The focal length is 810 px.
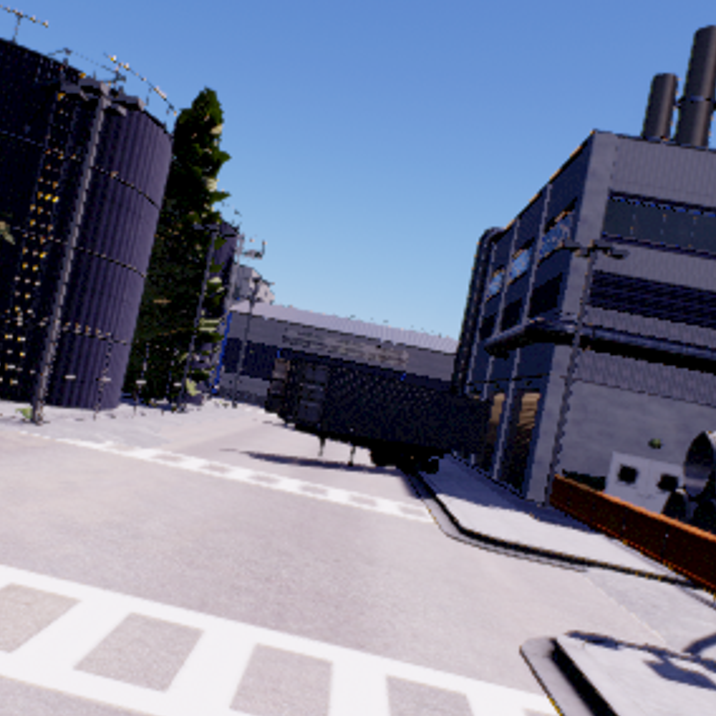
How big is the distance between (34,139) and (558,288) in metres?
22.0

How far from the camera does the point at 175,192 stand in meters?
43.3

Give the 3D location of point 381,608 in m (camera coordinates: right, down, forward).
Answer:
(0.27, 3.44, 11.31)

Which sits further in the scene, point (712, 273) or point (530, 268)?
point (530, 268)

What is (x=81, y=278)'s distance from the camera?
2966cm

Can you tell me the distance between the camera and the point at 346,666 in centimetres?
857

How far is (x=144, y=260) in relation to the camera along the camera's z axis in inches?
1359

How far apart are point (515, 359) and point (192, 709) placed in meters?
35.9

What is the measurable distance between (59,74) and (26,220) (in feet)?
17.5

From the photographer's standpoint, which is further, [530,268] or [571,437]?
[530,268]

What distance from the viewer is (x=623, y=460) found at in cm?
3338

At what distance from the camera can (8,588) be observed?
8.43 m

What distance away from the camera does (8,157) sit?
1050 inches

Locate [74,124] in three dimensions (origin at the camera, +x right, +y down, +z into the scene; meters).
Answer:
(-10.32, -8.45, 27.96)

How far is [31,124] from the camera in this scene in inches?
1067

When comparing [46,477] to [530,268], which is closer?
[46,477]

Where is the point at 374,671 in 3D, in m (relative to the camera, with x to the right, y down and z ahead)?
(0.12, 3.28, 8.63)

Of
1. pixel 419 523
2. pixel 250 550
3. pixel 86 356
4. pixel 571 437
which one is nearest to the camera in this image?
pixel 250 550

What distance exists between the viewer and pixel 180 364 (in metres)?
45.6

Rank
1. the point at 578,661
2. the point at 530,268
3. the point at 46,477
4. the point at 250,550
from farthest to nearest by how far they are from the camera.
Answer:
the point at 530,268 → the point at 46,477 → the point at 250,550 → the point at 578,661

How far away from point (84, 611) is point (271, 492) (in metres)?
12.0

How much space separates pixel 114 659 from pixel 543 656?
567cm

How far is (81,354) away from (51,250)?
14.2 feet
